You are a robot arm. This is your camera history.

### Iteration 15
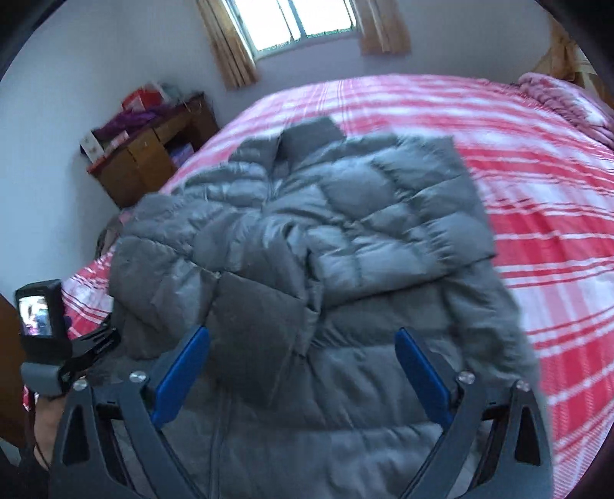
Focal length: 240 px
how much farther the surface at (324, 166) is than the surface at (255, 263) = 97 millimetres

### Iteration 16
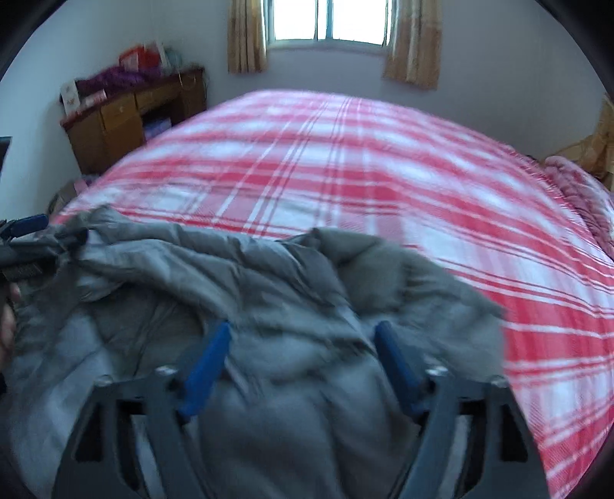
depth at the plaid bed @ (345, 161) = 308 millimetres
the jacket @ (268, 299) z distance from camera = 145 millimetres
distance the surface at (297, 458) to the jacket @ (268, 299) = 96 millimetres
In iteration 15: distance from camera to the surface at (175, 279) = 192 millimetres
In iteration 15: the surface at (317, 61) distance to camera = 1446 millimetres
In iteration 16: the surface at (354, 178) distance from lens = 277 millimetres
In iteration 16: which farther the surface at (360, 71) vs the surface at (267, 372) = the surface at (360, 71)
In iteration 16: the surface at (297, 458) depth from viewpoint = 86 millimetres
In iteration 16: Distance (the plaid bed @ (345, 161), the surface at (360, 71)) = 1691 millimetres
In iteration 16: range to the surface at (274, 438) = 93 millimetres
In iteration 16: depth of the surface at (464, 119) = 1276 millimetres
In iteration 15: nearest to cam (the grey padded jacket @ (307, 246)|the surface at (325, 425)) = the surface at (325, 425)
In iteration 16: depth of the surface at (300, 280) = 151 millimetres
